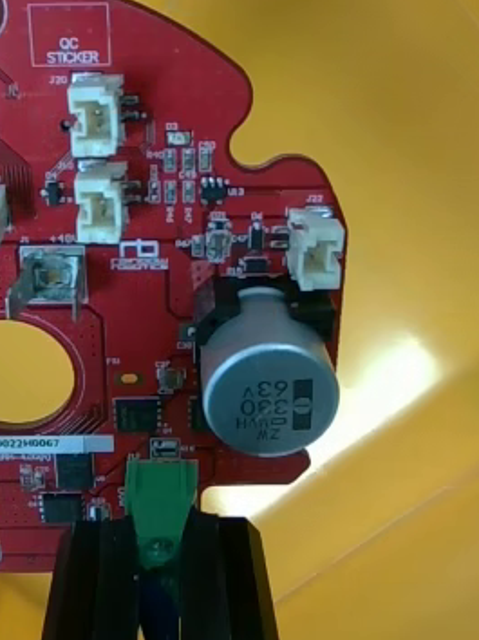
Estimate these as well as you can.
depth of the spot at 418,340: 28 centimetres
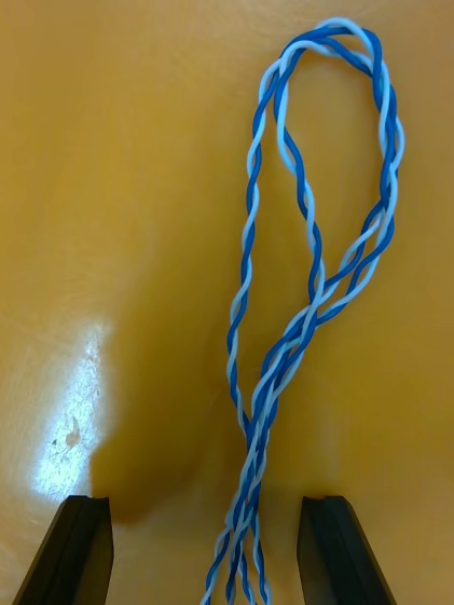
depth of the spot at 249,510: 10 centimetres
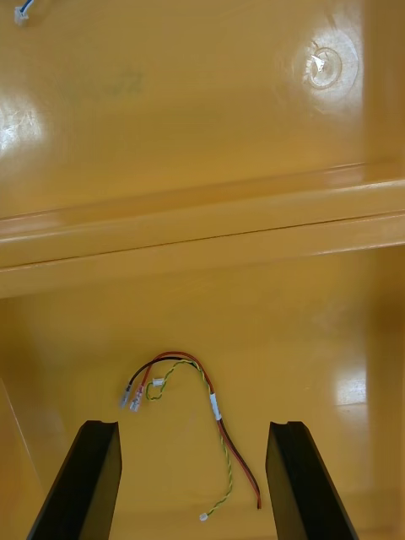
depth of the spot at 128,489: 28 centimetres
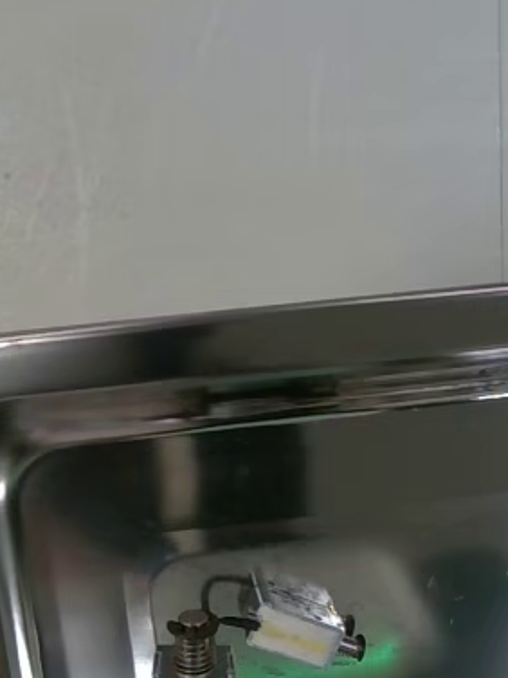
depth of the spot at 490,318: 14 centimetres
